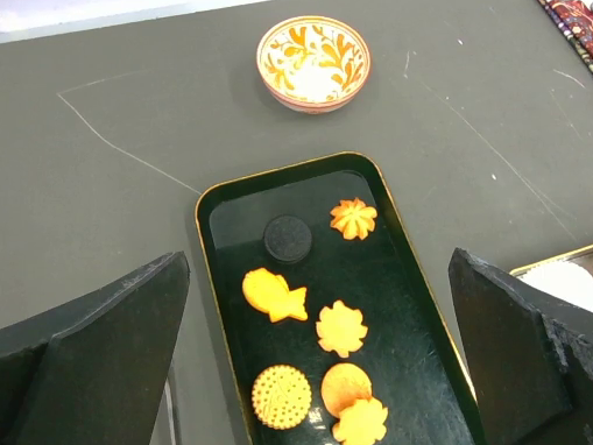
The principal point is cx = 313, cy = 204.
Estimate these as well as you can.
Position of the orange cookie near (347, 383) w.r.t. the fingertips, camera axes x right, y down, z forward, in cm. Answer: 2.7, 12.7, 22.2
